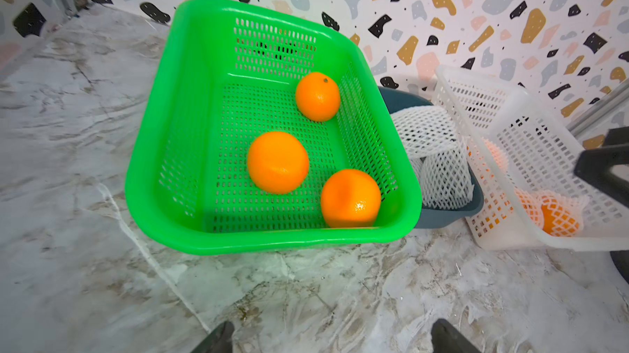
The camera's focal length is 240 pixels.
<question>Exercise: find the lateral displacement from the fingertips to the green basket located at [271, 241].</question>
<answer>4.8cm to the left.</answer>
<question>In the approach direction, what's the distance between the fingertips and the green basket located at [271, 241]?</question>
<answer>9.2cm.</answer>
